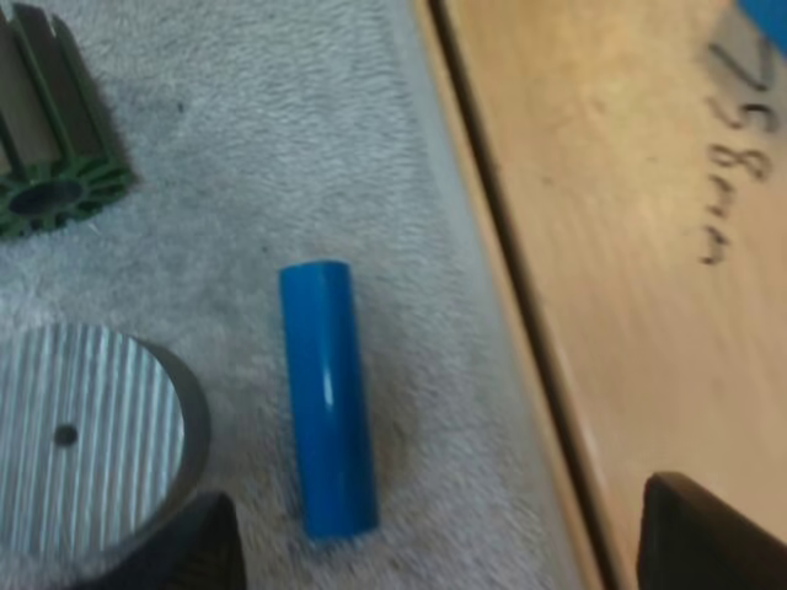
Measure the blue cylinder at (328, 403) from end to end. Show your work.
Physical size ≈ 6.3 cm
Edge pixels: (312, 263), (344, 537)
Size in the image = √((344 − 312)² + (537 − 263)²) = 276 px
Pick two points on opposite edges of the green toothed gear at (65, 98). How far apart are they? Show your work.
Physical size ≈ 4.7 cm
Edge pixels: (65, 26), (65, 223)
Size in the image = 223 − 26 = 197 px
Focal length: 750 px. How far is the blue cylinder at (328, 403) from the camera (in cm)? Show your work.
Distance from the camera = focal length × physical size / size in the image = 750 × 6.3 / 276 = 17.1 cm
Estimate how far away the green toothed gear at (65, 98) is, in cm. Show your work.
Distance from the camera = focal length × physical size / size in the image = 750 × 4.7 / 197 = 17.9 cm
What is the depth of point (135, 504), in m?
0.155
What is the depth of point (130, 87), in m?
0.197
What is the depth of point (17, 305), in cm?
18.4
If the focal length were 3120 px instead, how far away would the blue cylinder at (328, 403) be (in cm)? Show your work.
Distance from the camera = focal length × physical size / size in the image = 3120 × 6.3 / 276 = 71.2 cm
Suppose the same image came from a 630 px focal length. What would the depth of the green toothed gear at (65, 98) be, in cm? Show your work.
Distance from the camera = focal length × physical size / size in the image = 630 × 4.7 / 197 = 15.0 cm
